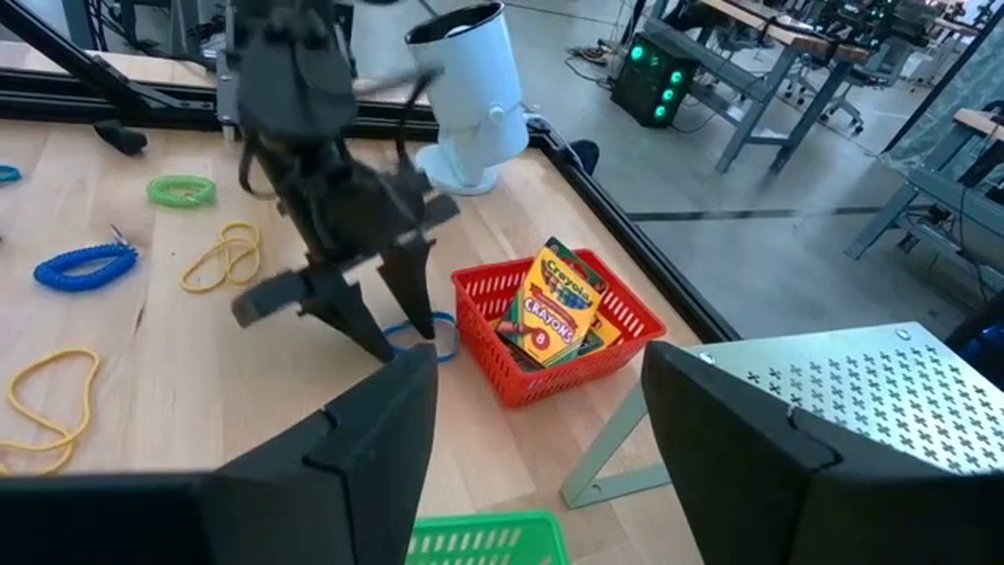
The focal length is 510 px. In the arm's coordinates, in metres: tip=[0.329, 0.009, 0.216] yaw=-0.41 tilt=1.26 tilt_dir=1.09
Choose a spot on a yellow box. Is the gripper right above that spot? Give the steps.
Yellow box: pixel (557, 306)
Where the gripper would land: below the picture
Error right in the picture ~ 0.082 m
Error up in the picture ~ 0.246 m
Picture right, in the arm's axes = (cos(yaw), sin(yaw)) = (cos(-0.41), sin(-0.41)) = (0.917, -0.399)
Picture up, in the arm's axes = (-sin(yaw), cos(yaw)) = (0.399, 0.917)
Move = error right * picture right + error up * picture up = 0.082 * (0.917, -0.399) + 0.246 * (0.399, 0.917) = (0.173, 0.193) m
Target = tip + move = (0.329, 0.009) + (0.173, 0.193) = (0.502, 0.202) m
Length of the move = sqrt(0.173**2 + 0.193**2) = 0.259 m
Lined up (within 0.02 m)? 0.259 >= 0.02, so no
